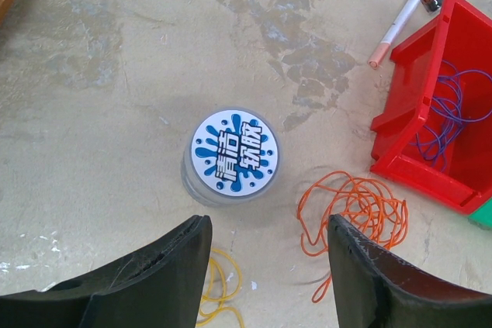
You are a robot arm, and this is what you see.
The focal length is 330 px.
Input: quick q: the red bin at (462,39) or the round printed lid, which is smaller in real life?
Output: The round printed lid.
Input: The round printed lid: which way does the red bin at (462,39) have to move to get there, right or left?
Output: Left.
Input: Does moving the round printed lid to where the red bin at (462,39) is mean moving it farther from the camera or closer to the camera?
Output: Farther.
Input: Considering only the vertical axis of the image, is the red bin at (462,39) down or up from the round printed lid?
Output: Up.
